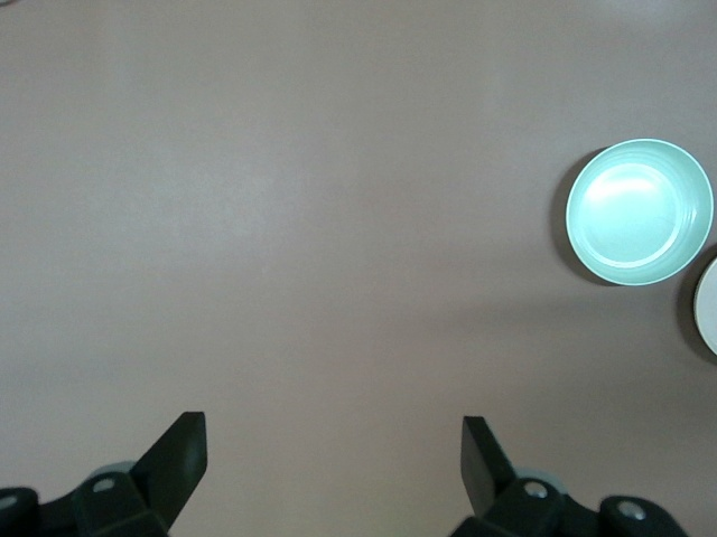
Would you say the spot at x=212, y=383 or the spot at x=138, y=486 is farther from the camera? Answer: the spot at x=212, y=383
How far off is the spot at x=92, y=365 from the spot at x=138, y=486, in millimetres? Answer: 645 millimetres
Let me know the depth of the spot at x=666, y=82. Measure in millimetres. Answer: 589 millimetres
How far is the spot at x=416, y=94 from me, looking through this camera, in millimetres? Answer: 597 millimetres
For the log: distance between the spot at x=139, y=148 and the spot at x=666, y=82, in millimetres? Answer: 736 millimetres
